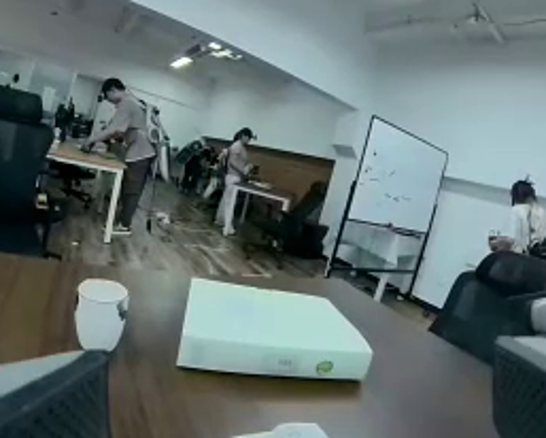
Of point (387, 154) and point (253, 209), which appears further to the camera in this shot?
point (253, 209)

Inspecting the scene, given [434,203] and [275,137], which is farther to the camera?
[275,137]

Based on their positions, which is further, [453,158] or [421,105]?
[421,105]

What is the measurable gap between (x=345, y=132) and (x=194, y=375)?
4.100 m

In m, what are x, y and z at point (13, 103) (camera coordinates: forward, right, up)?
(1.445, -1.426, 0.603)

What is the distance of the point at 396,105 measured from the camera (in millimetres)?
3760

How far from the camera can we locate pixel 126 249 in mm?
2920

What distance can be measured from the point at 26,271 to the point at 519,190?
2.816 m

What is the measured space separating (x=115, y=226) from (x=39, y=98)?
2028 millimetres

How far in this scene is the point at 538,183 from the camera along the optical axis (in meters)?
2.408

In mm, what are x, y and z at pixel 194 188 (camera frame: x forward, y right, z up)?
(5489, -1364, 527)

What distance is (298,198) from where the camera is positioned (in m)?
4.714

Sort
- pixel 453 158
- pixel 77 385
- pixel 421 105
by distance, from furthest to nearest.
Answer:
pixel 421 105
pixel 453 158
pixel 77 385

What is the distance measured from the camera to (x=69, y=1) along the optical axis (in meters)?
4.083

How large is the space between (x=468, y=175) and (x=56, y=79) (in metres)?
5.968

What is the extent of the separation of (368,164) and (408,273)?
143.7cm

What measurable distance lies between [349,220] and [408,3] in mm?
2697

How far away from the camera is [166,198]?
17.765 ft

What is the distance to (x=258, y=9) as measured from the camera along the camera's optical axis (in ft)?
9.684

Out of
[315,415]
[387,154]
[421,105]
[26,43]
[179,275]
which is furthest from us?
[26,43]

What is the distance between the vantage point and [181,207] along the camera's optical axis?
5.442m

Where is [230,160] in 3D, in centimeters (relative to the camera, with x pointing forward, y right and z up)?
(447.2, -60.5, 82.4)

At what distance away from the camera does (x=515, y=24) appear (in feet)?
7.702
